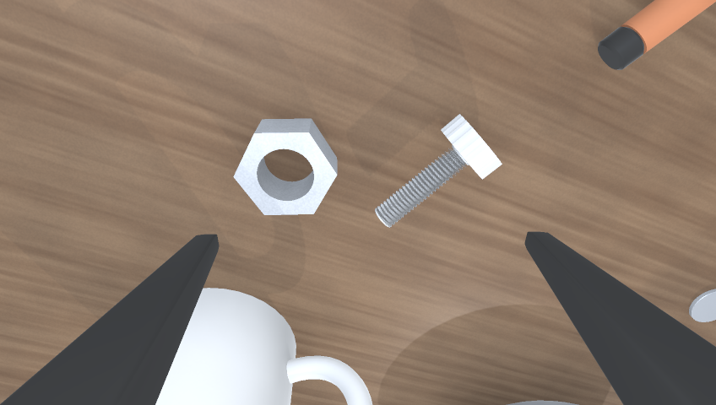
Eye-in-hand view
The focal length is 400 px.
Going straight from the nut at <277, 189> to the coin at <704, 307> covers 8.8 in.
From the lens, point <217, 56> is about 5.5 in away.
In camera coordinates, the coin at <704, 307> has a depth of 8.1 in.
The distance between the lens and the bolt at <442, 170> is 5.8 in.
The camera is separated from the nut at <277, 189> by 6.1 in.
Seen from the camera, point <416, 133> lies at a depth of 6.2 in.
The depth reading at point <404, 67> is 5.7 in.
